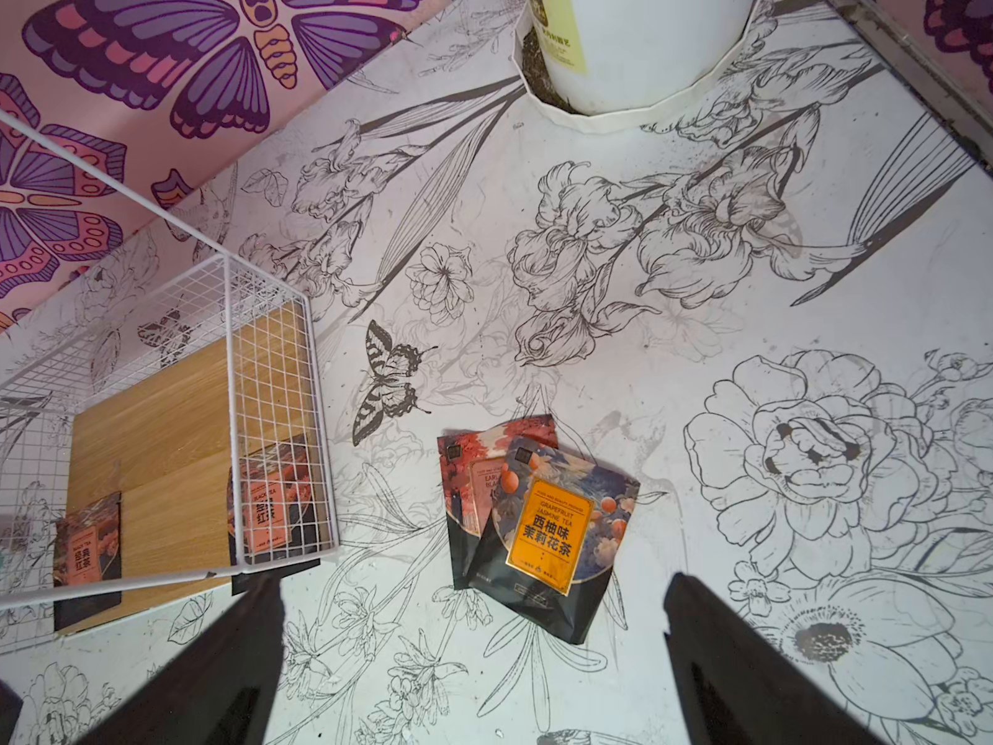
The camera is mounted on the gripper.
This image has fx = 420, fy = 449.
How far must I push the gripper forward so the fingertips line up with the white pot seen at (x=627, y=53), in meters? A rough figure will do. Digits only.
0.23
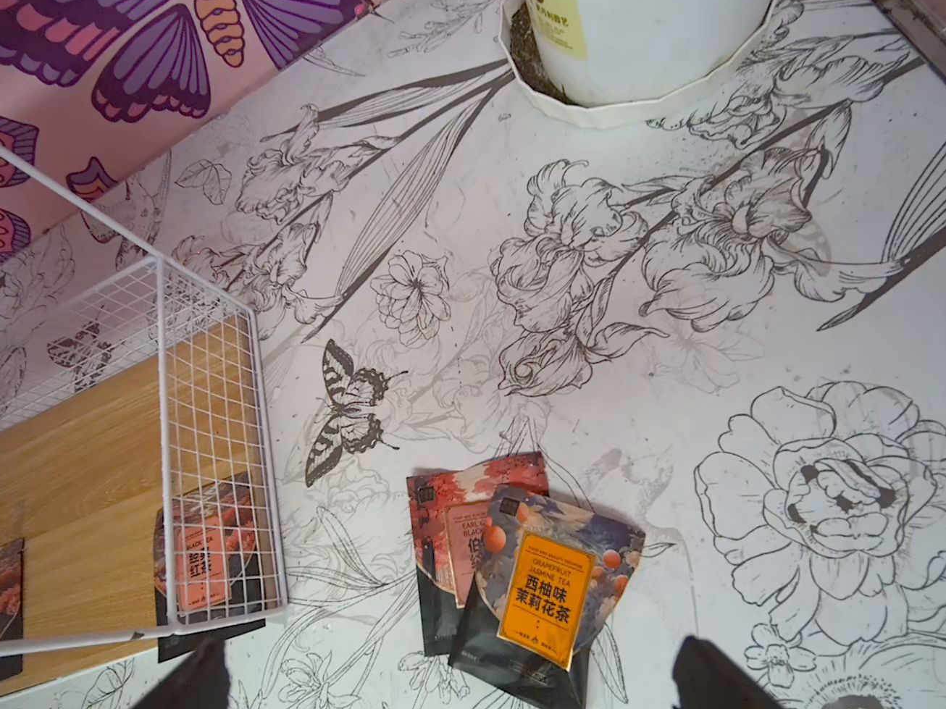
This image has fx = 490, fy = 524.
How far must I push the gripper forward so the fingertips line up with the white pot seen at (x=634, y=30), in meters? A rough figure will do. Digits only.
0.23
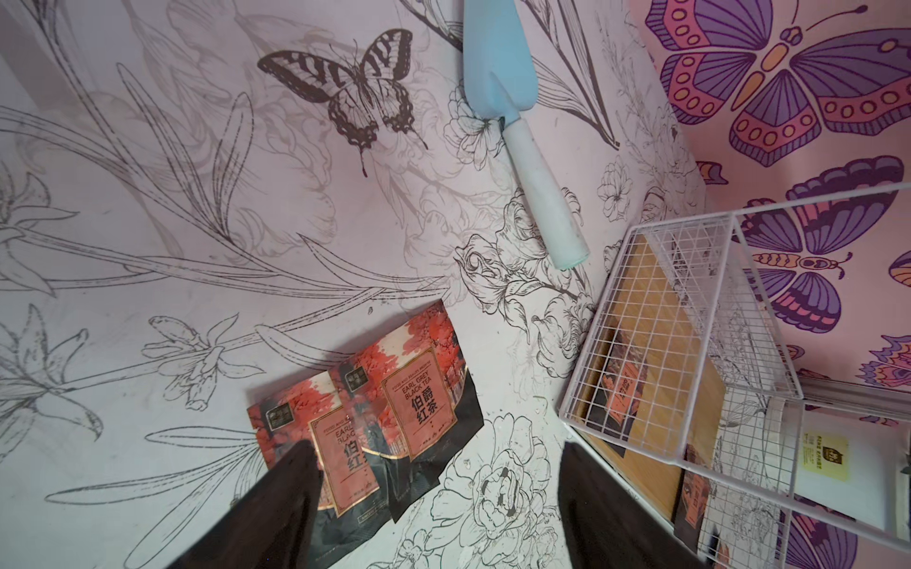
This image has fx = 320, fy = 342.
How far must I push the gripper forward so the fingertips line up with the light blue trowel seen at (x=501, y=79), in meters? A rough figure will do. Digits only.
0.20
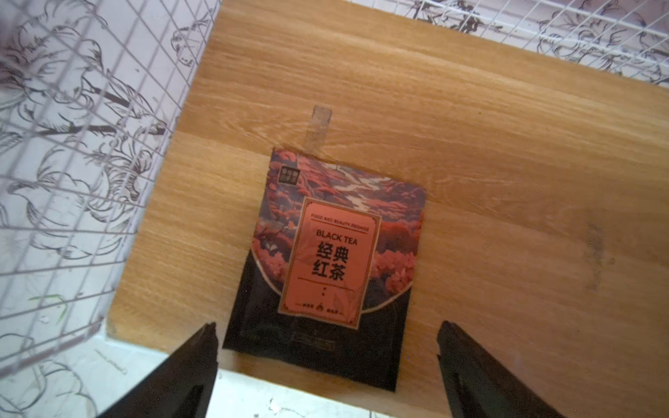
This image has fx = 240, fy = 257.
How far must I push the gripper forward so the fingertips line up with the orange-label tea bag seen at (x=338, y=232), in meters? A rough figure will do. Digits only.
0.03
